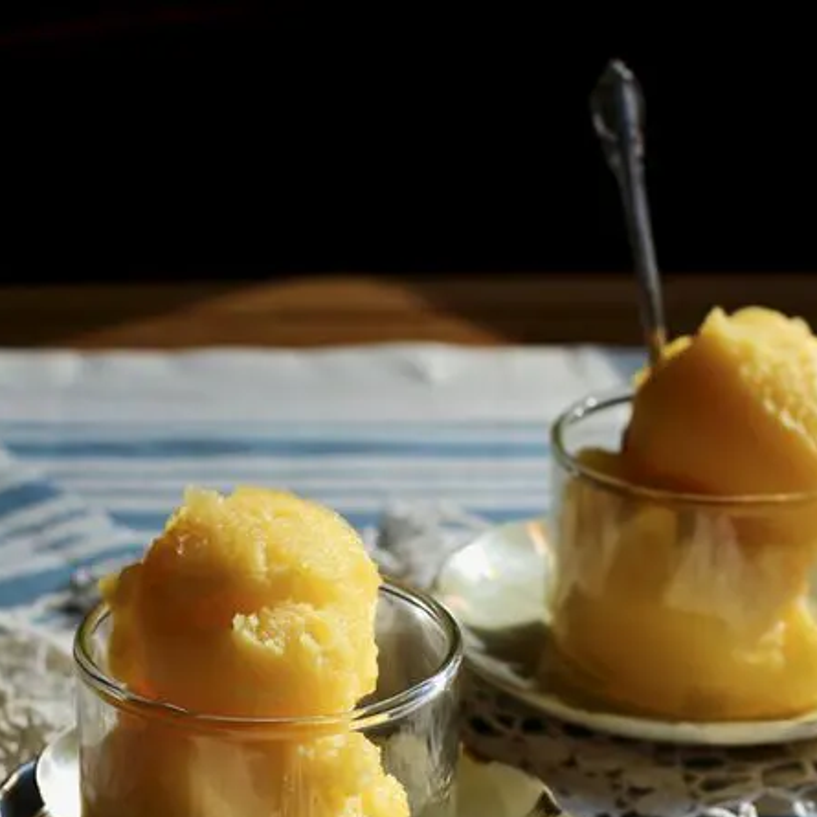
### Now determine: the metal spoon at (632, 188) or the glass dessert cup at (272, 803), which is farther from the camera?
the metal spoon

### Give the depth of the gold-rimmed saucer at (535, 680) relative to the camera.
approx. 79.8 centimetres

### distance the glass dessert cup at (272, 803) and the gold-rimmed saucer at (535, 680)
approx. 15.2 centimetres

